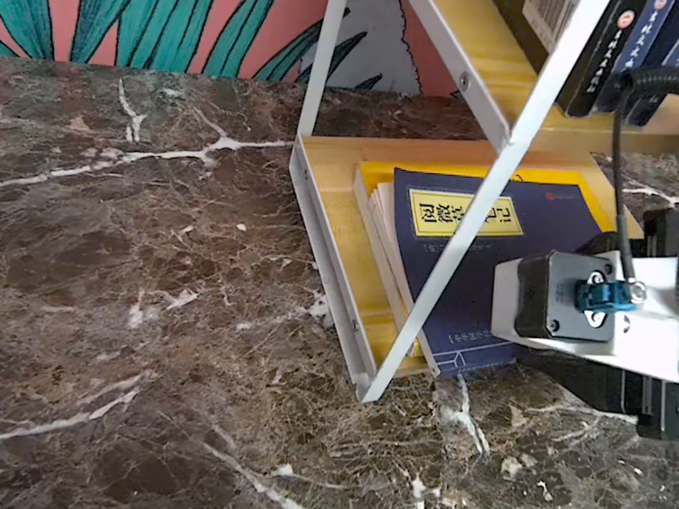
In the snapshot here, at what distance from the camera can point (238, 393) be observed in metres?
0.360

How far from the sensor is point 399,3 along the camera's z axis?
55.4 centimetres

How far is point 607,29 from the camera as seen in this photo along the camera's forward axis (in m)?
0.207

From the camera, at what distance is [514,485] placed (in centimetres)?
35.7

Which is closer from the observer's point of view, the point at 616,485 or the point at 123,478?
the point at 123,478

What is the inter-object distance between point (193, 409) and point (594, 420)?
274mm

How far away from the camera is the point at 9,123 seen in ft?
1.484

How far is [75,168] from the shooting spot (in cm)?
44.1

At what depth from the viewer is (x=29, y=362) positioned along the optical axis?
13.65 inches

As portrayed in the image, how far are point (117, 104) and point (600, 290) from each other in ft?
1.348

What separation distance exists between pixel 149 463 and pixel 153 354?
0.064 metres

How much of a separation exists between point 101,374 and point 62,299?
0.179ft

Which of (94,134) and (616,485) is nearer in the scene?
(616,485)

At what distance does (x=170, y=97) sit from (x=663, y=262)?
40.7 cm

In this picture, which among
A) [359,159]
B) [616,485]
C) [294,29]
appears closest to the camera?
[616,485]

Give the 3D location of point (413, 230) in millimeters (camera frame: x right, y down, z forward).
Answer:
(49, -14, 370)

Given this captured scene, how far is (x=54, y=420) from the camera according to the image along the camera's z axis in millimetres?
329

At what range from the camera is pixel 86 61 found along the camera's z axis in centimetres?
52.6

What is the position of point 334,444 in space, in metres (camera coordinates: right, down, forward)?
(-0.001, 0.106, 0.352)

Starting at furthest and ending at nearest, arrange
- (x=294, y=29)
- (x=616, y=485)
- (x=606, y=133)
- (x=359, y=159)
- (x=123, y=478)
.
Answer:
1. (x=294, y=29)
2. (x=359, y=159)
3. (x=616, y=485)
4. (x=123, y=478)
5. (x=606, y=133)

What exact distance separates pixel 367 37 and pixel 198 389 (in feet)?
1.186

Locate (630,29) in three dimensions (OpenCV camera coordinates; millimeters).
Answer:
(111, -80, 210)

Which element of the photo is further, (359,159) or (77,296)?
(359,159)
